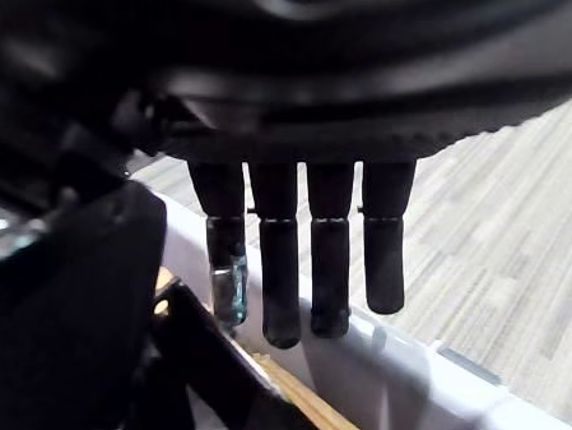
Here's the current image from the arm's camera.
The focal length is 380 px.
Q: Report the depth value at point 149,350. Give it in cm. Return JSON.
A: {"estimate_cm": 10.2}
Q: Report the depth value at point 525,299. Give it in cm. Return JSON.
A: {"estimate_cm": 77.4}
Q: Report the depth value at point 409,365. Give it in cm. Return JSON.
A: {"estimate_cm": 14.6}
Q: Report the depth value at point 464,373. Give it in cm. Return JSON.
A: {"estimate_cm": 14.5}
